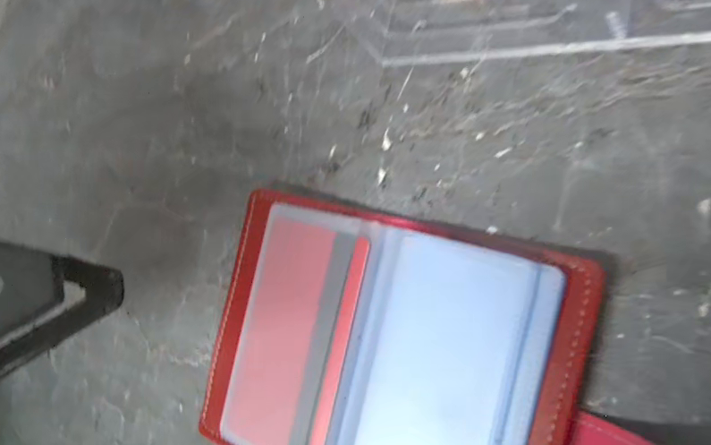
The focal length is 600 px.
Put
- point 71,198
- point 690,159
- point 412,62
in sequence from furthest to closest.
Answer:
1. point 71,198
2. point 412,62
3. point 690,159

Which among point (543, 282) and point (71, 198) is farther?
point (71, 198)

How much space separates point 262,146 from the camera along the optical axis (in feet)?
0.96

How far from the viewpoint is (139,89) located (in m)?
0.38

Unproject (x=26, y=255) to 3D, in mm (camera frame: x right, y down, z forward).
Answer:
(-95, 9, 183)

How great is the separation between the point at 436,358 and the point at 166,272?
0.18m

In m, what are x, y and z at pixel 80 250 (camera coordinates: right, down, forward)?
(-0.167, 0.017, 0.383)

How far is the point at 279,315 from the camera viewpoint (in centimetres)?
24.8

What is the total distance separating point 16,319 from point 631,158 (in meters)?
0.19

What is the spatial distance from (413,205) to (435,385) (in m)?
0.07

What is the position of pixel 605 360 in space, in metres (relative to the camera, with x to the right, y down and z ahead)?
(0.074, 0.038, 0.171)

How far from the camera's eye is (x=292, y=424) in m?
0.23

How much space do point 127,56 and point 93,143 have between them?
5.6 centimetres

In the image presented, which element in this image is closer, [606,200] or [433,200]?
[606,200]

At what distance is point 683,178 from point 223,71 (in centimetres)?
23.4

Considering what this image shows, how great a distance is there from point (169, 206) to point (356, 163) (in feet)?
0.42

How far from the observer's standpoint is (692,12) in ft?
0.57

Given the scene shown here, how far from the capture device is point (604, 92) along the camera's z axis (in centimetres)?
18.8

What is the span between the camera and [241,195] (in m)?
0.29

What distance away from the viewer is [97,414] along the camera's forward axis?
0.34 m

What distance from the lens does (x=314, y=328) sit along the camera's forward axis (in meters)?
0.23

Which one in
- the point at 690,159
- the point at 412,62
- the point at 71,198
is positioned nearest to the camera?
the point at 690,159

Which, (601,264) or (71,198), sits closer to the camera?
(601,264)
